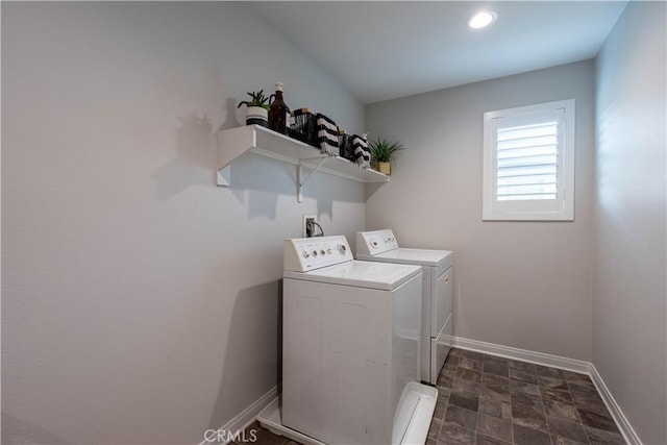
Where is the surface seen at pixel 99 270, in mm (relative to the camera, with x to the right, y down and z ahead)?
(-816, 167, 986)

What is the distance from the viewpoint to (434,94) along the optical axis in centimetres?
263

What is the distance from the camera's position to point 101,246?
3.25 feet

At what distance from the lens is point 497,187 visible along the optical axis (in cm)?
237

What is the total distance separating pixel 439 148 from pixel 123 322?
258cm

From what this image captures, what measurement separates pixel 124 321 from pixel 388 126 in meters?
2.61

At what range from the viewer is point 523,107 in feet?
7.49

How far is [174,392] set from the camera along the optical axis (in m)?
1.22

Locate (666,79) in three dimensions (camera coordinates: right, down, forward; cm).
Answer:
(137, -59, 116)

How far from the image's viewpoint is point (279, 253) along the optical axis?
179cm

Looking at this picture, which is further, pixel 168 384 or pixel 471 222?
pixel 471 222

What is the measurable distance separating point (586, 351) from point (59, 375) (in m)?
3.05

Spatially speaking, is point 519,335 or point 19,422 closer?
point 19,422

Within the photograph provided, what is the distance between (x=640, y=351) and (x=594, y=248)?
0.92 m

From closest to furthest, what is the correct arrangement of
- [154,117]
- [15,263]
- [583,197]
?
[15,263] < [154,117] < [583,197]

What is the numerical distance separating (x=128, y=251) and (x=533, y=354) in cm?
281

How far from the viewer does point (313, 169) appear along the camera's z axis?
205 centimetres

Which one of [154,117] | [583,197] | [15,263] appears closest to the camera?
[15,263]

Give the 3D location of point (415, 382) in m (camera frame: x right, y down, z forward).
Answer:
(0.48, 0.94, 1.66)

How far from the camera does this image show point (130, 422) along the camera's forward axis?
3.51 feet

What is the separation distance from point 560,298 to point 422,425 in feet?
4.94

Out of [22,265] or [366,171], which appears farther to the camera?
[366,171]

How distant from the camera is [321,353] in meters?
1.41
